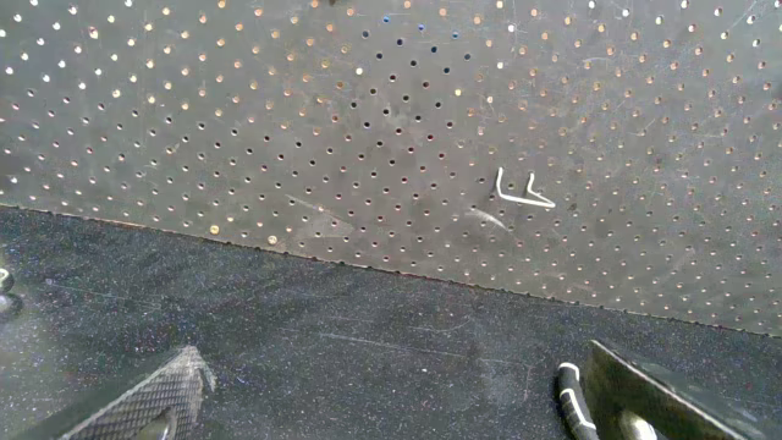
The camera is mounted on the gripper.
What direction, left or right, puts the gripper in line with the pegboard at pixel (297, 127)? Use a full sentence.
Relative to my fingers, the pegboard at pixel (297, 127) is on my left.

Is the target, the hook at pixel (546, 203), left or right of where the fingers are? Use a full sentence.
Relative to the gripper, the hook at pixel (546, 203) is on the right.

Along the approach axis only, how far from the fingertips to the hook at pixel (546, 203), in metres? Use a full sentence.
In the pointing direction, the distance still to close between the jaws and the hook at pixel (546, 203) is 0.250 m.

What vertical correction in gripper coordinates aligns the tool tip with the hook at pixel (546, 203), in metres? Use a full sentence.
The up/down offset of the hook at pixel (546, 203) from the tool axis, in the gripper frame, is 0.065 m down.

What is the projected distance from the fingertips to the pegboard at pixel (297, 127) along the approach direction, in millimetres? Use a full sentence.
Moving straight along its axis, the tool tip reaches the level of the pegboard at pixel (297, 127) after 241 mm.

